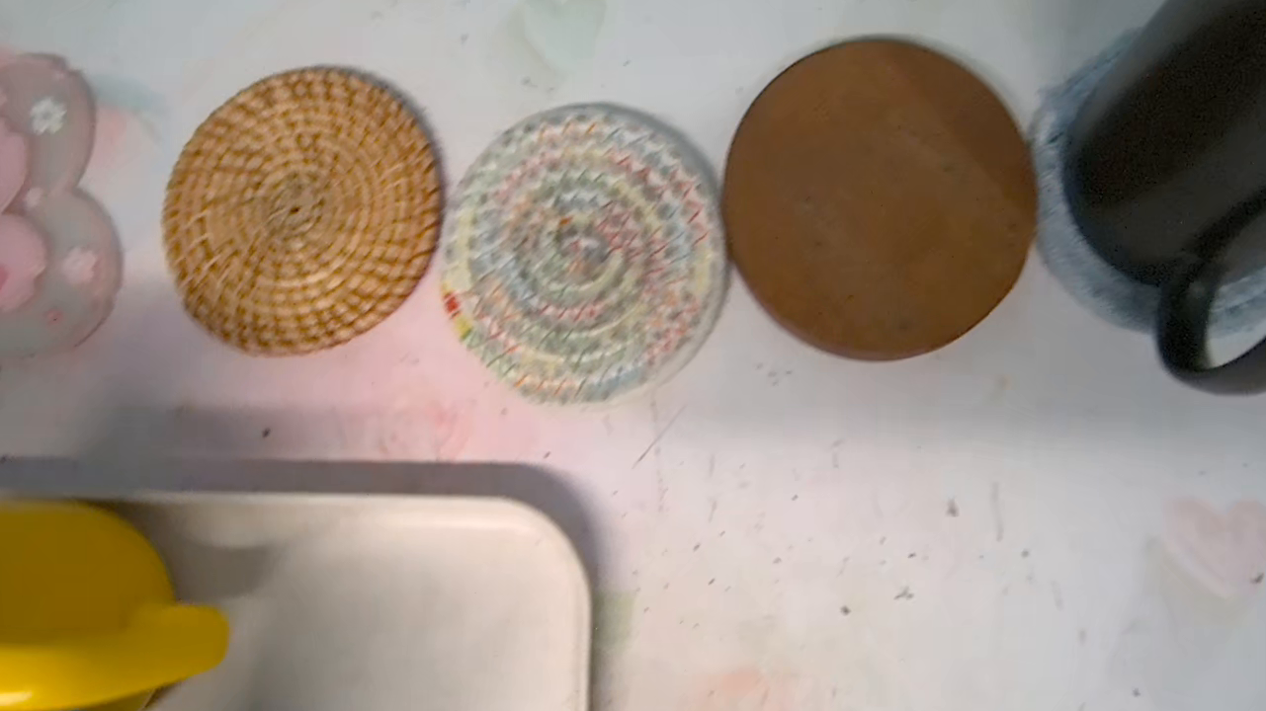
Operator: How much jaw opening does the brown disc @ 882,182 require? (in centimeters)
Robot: 11.2 cm
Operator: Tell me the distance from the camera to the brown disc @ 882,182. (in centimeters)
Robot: 24.1 cm
